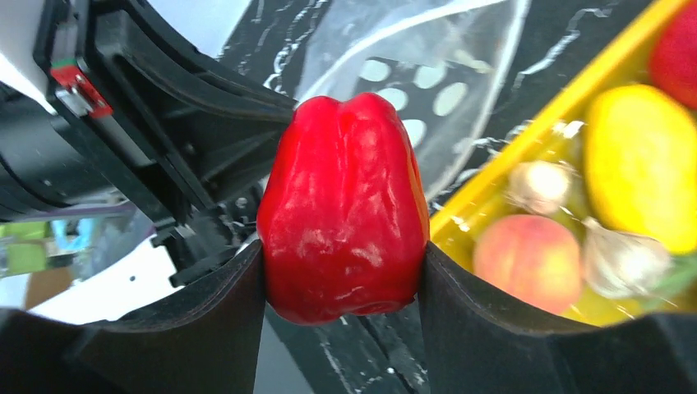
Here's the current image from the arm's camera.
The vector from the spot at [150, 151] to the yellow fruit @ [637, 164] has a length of 29 centimeters.
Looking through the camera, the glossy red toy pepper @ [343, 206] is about 12 centimeters away.
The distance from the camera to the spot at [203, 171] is 18 centimeters.
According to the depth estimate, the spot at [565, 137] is 29 centimeters from the camera.
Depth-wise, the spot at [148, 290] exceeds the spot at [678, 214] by 10 centimeters.
